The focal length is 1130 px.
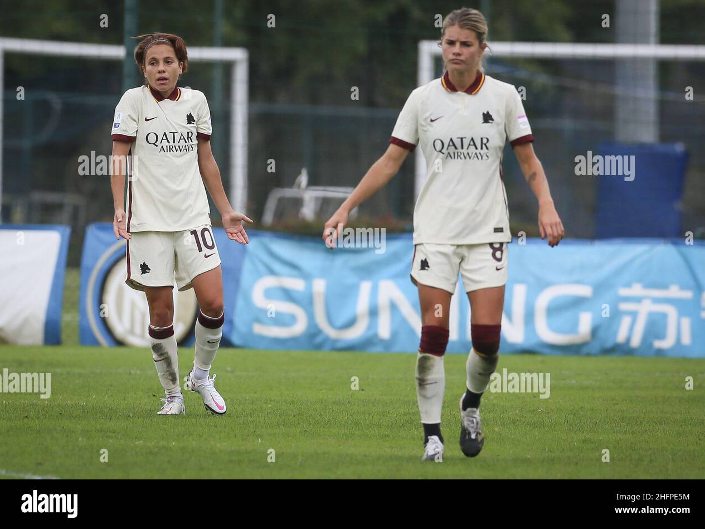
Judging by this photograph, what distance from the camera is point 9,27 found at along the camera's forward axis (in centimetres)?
3334

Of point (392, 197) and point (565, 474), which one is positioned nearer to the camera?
point (565, 474)

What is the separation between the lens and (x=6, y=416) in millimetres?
7334

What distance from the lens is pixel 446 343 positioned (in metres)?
6.00

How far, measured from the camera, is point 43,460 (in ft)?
19.0

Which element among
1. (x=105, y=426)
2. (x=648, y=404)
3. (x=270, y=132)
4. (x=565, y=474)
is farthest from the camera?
(x=270, y=132)

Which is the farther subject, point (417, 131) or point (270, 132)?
point (270, 132)

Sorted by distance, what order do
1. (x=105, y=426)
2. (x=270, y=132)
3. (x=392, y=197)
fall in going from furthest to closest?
(x=270, y=132), (x=392, y=197), (x=105, y=426)

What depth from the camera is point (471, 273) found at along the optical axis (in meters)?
5.99

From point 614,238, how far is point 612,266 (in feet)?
13.4

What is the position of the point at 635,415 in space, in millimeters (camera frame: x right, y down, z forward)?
(1997, 1062, 7959)

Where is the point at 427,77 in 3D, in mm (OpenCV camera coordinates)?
(1083, -2687, 16247)

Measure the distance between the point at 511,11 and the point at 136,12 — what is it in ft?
74.1

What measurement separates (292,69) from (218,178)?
26943mm

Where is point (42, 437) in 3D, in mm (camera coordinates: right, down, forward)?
(-1793, 998, 6524)

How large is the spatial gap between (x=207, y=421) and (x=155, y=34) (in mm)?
2517

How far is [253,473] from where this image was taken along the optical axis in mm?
5556

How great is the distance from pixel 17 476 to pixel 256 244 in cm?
747

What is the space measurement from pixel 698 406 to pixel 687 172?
22569 millimetres

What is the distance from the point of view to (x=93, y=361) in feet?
35.6

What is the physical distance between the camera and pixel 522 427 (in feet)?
23.8

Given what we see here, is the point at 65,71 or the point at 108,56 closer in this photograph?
the point at 108,56

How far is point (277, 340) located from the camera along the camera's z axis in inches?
488
